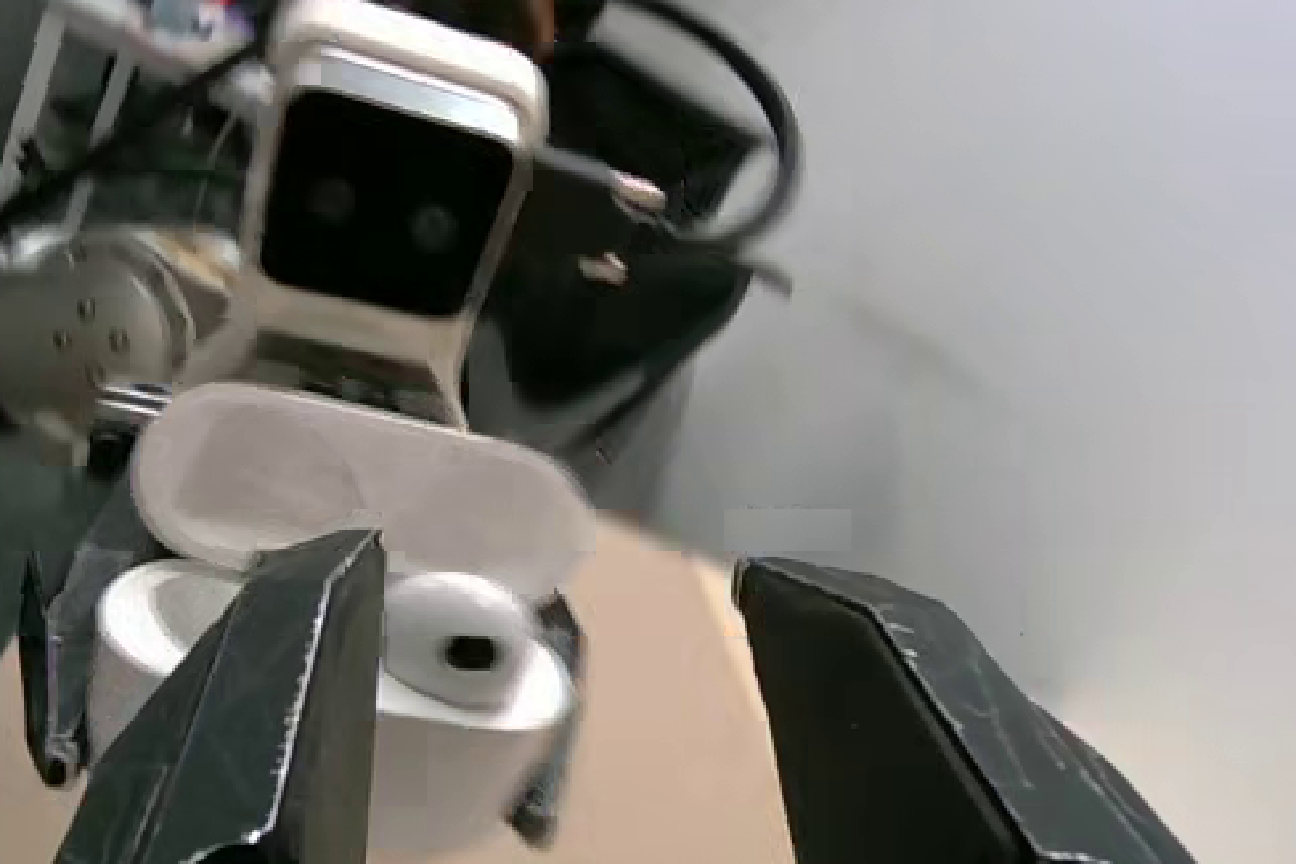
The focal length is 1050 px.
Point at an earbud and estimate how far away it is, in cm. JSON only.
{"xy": [462, 634], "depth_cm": 11.7}
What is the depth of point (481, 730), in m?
0.117
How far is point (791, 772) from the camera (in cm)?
9.6
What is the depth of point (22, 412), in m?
0.302
